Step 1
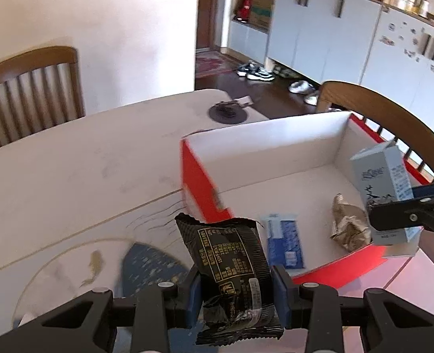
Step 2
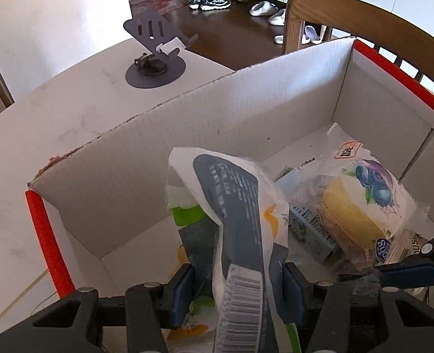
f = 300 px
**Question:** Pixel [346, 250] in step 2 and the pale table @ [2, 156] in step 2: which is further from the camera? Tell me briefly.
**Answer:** The pale table @ [2, 156] in step 2 is more distant.

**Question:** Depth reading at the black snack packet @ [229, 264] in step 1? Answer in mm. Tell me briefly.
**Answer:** The camera is 131 mm from the black snack packet @ [229, 264] in step 1.

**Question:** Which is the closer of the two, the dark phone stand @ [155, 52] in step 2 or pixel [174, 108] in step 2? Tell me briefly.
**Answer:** The nearer one is pixel [174, 108] in step 2.

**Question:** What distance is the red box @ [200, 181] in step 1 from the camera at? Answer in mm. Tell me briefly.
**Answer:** Looks like 323 mm.

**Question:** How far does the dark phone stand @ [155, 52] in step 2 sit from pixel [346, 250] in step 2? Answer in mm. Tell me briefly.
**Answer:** About 291 mm apart.

